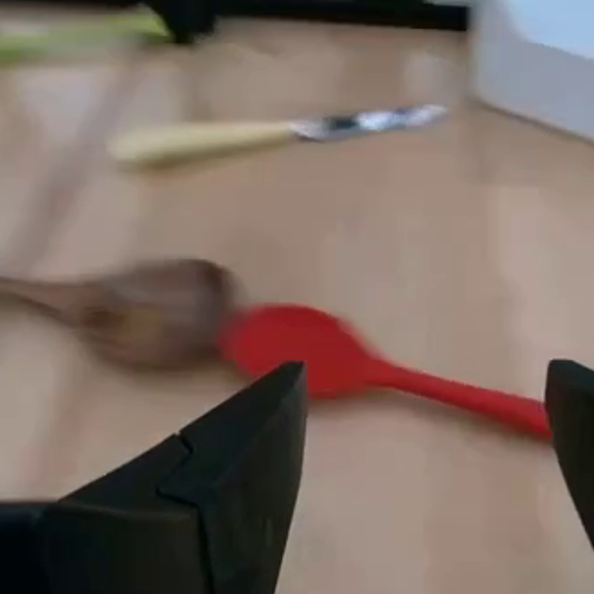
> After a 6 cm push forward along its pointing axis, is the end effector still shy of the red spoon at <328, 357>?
Yes
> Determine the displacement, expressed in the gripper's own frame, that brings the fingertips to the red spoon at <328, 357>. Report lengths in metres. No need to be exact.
Left by 0.03 m, down by 0.06 m, forward by 0.13 m
